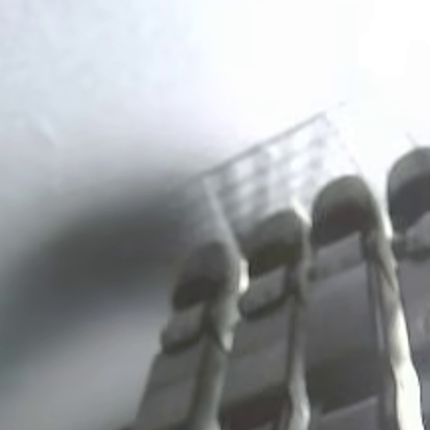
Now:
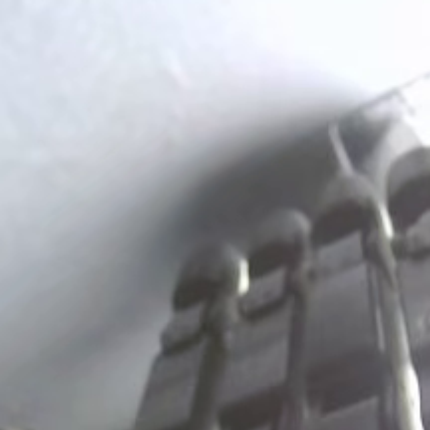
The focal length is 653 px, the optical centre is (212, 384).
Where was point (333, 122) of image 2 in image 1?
[203, 175]
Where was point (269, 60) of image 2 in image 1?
[137, 122]
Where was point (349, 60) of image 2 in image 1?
[212, 122]
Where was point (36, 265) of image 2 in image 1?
out of view
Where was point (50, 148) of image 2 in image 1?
out of view
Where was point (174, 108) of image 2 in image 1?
[50, 164]
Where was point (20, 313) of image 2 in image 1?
out of view
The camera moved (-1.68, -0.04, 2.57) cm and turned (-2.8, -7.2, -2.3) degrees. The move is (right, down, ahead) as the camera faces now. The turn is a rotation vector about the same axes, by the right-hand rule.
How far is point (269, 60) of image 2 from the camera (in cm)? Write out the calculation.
Match in image 1: (137, 122)
Lens distortion: small
Corrected for the turn = (137, 122) rotated by (2.8, 7.2, 2.3) degrees = (230, 85)
Parallax in x = 230 − 269 = -39 px
Pixels from centre = 230 − 212 = 18 px
Depth = (focal length × move right − pixels from centre × move ahead) / parallax = (653 × (-1.68) − 18 × 2.57) / (-39) = (-1097.04 − 46.26) / (-39) = -1143.3 / (-39) = 29.3 cm
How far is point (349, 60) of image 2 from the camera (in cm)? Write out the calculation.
Match in image 1: (212, 122)
Lens distortion: small
Corrected for the turn = (212, 122) rotated by (2.8, 7.2, 2.3) degrees = (307, 83)
Parallax in x = 307 − 349 = -42 px
Pixels from centre = 307 − 212 = 95 px
Depth = (focal length × move right − pixels from centre × move ahead) / parallax = (653 × (-1.68) − 95 × 2.57) / (-42) = (-1097.04 − 244.15) / (-42) = -1341.19 / (-42) = 31.9 cm
